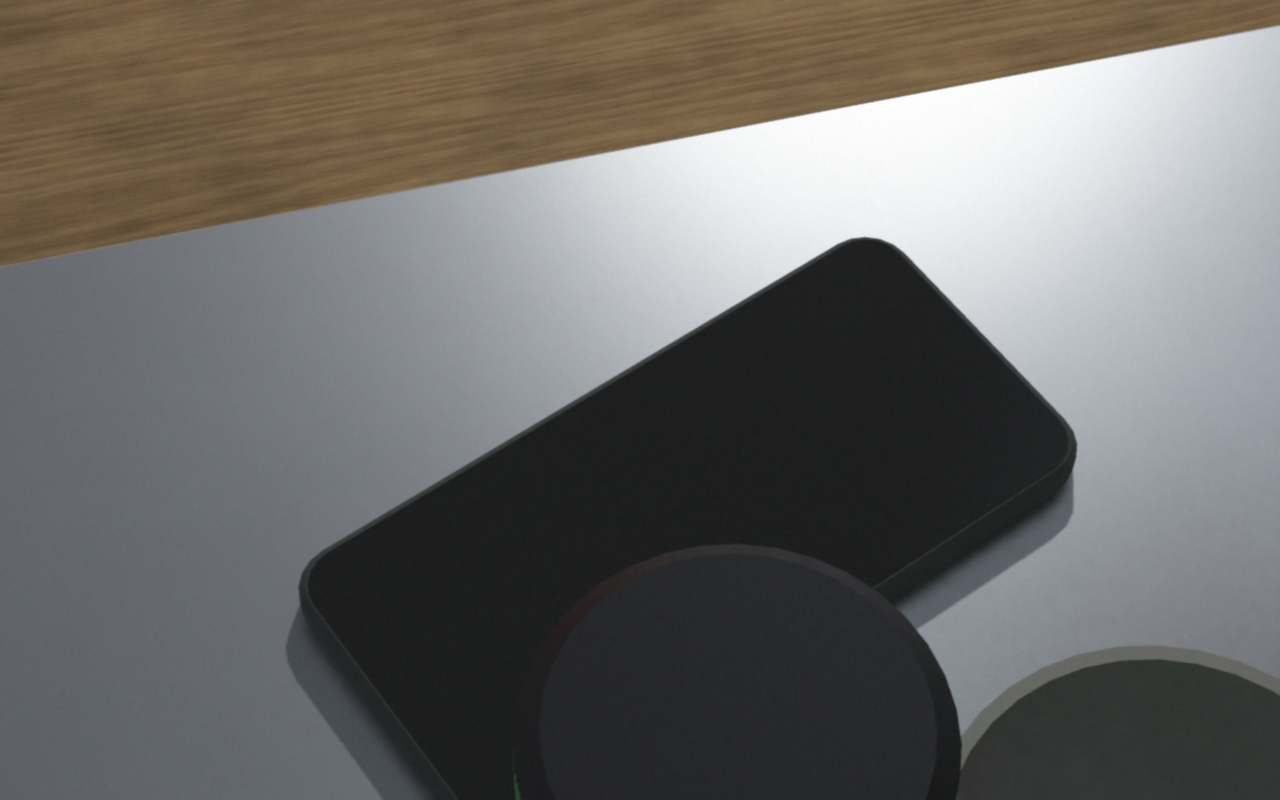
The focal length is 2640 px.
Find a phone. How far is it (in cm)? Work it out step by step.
Position in the image: (680, 455)
Edge pixels: (374, 713), (992, 345)
Size in pixels = √((992 − 374)² + (713 − 345)²) = 719 px
True size ≈ 15.3 cm
Distance = focal length × true size ÷ size in pixels = 2640 × 15.3 ÷ 719 = 56.2 cm
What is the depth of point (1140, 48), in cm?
144.1
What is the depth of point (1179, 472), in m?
0.552
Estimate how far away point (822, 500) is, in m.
0.538
